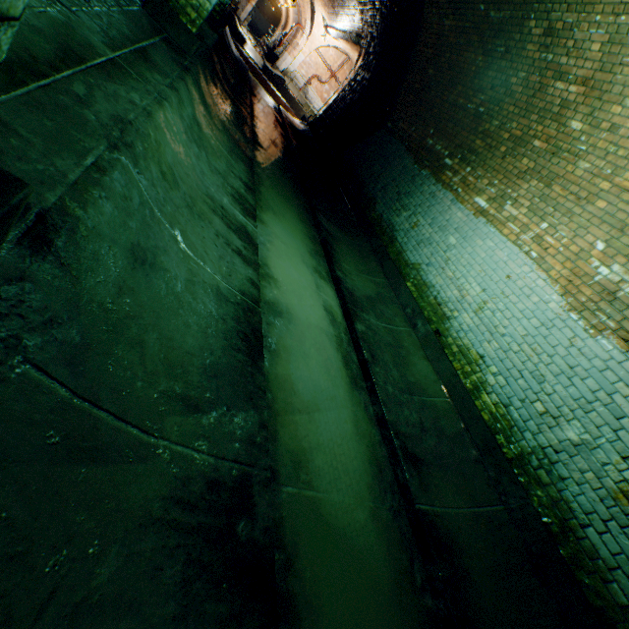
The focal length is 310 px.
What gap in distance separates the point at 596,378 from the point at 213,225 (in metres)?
4.19

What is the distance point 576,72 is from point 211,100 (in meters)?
5.19

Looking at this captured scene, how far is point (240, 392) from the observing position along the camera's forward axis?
1.79 meters

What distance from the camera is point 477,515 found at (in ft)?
10.1

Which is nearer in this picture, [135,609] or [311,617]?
[135,609]

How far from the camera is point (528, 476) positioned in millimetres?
3393

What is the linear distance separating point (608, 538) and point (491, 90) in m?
7.11

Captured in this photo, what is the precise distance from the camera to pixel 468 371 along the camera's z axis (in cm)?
434

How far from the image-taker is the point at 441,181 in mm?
6449

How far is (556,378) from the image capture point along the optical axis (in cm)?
362

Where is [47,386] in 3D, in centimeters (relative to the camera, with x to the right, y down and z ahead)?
(-75, 20, 89)

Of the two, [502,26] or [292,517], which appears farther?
[502,26]

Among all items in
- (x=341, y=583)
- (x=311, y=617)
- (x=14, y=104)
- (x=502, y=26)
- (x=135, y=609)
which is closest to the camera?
(x=135, y=609)

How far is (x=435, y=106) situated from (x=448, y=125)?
1.00m

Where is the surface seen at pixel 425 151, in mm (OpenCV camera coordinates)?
(2558, -3764, 7277)

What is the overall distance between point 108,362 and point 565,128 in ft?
20.9

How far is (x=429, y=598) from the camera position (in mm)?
2262

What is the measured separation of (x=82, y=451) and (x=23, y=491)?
0.18 metres

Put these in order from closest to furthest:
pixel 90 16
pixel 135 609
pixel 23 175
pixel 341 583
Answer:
pixel 135 609, pixel 23 175, pixel 341 583, pixel 90 16

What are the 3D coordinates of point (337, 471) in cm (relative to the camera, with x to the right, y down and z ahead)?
(17, 114, 229)

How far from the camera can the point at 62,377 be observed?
941 mm

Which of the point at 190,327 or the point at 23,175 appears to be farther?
the point at 190,327

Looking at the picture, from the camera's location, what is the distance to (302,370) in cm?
271
